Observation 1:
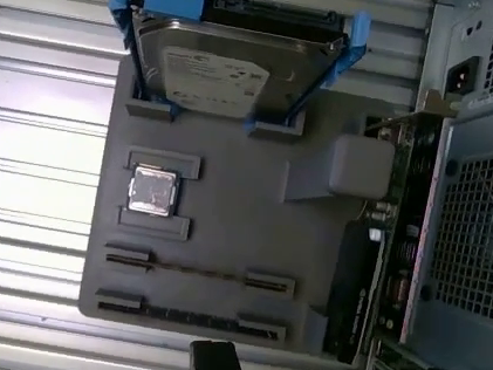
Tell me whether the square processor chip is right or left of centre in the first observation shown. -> Left.
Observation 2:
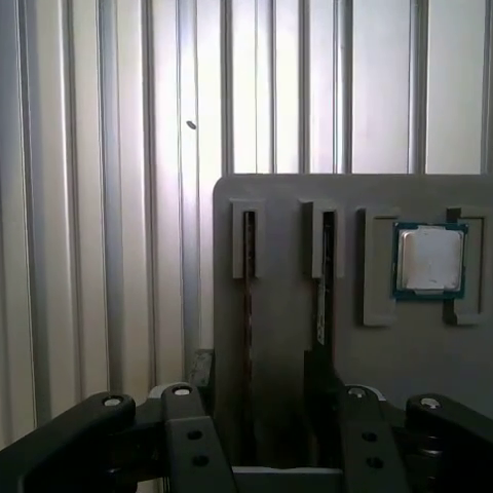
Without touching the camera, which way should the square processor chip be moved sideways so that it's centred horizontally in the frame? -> Left.
